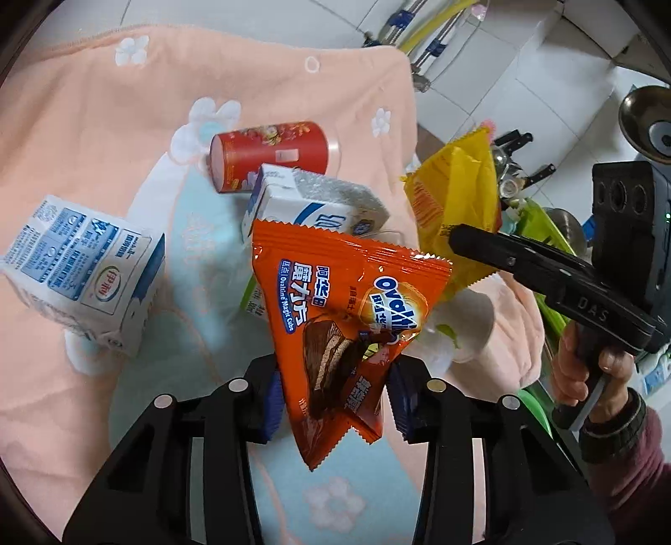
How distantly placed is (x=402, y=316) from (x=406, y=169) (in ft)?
1.555

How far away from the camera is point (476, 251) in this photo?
5.19 inches

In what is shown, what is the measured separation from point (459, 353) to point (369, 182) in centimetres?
27.0

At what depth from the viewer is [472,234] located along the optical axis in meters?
0.132

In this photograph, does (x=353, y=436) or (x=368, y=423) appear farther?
(x=353, y=436)

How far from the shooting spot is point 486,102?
47.1 cm

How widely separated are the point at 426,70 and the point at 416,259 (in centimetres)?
66.6

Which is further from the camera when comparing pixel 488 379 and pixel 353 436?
pixel 488 379

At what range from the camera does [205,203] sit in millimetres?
206

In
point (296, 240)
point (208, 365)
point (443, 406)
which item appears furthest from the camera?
point (208, 365)

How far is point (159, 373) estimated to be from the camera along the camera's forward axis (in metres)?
0.111

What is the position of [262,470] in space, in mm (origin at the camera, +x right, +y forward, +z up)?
(-41, 106, -108)

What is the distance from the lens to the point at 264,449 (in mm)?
115

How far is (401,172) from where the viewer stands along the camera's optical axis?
0.401m

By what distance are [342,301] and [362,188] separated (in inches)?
6.05

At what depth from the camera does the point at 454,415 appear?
62mm

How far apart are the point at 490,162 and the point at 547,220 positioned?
0.457 m

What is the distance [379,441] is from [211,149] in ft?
0.943

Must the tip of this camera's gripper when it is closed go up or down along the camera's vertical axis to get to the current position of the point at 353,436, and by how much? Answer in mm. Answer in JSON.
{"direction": "down", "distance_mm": 73}

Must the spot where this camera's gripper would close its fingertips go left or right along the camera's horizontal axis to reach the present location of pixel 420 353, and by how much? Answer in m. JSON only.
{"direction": "right", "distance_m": 0.057}

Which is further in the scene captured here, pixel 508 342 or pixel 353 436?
pixel 508 342

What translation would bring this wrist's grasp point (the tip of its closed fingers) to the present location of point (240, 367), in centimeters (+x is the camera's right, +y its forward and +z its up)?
(-5.8, 1.0, -2.3)

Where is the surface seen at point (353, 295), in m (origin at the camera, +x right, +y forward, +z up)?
(0.006, 0.092, -0.009)

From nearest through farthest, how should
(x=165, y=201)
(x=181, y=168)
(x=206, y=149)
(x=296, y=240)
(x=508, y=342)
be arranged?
(x=296, y=240)
(x=165, y=201)
(x=181, y=168)
(x=206, y=149)
(x=508, y=342)

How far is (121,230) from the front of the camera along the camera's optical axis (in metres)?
0.107

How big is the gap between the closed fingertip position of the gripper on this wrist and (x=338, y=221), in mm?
97

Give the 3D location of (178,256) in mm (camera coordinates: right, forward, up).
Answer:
(-115, 162, 11)
